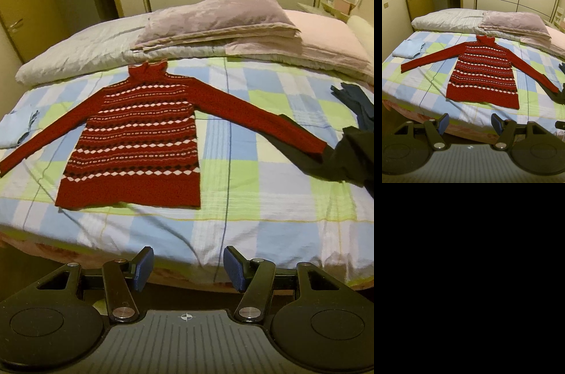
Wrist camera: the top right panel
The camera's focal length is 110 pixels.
Of the two, the checked bedspread near (415, 87) and the spot at (476, 119), which is closest to the camera?
A. the checked bedspread near (415, 87)
B. the spot at (476, 119)
=> B
Tell me if the spot at (446, 82) is nearer to the camera than 93 centimetres.
A. No
B. Yes
=> B
Pick the nearer of the red turtleneck sweater near (483, 73) and the folded mauve blanket near (513, 23).
A. the red turtleneck sweater
B. the folded mauve blanket
=> A
Distance of the spot at (484, 92) relative to the checked bedspread near (415, 87)?
A. 39.7 centimetres
B. 23.3 centimetres
=> A
For the spot at (465, 5) and the folded light-blue garment near (407, 48), whose distance to the camera is larger?
A. the folded light-blue garment near (407, 48)
B. the spot at (465, 5)
=> B
Please tell me the depth of the spot at (478, 120) as seen from the camera.
A. 25.6 centimetres
B. 13.7 centimetres
C. 90.3 centimetres
D. 48.1 centimetres
=> D
Compute the depth of the spot at (484, 92) in camera coordinates.
A. 16.0 centimetres
B. 30.1 centimetres
C. 8.6 centimetres
D. 56.3 centimetres
=> D
